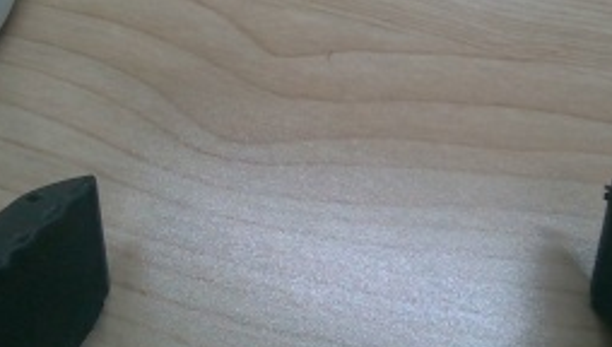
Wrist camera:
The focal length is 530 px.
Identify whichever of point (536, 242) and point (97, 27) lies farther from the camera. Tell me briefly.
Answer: Seen from the camera, of point (536, 242) and point (97, 27) the further one is point (97, 27).
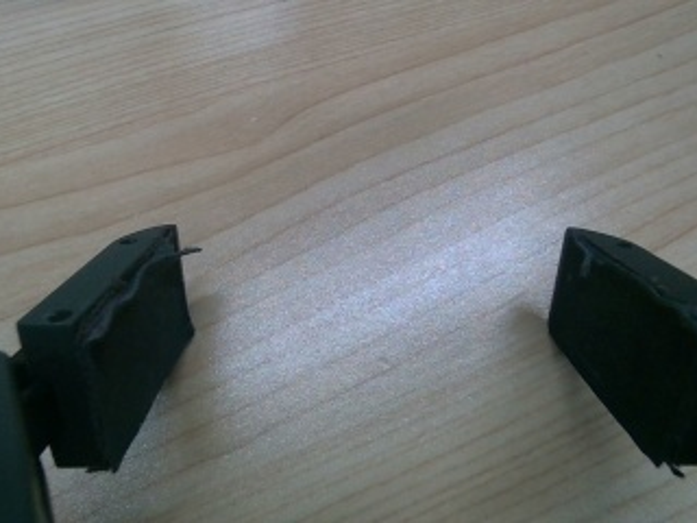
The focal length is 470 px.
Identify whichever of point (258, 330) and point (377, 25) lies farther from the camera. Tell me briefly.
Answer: Seen from the camera, of point (258, 330) and point (377, 25) the further one is point (377, 25).
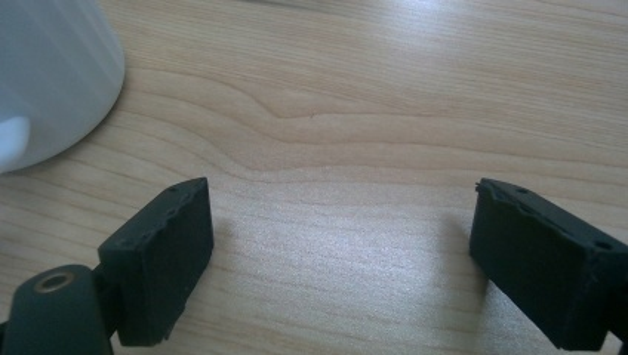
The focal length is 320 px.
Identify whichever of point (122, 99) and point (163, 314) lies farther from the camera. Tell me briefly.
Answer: Seen from the camera, of point (122, 99) and point (163, 314) the further one is point (122, 99).
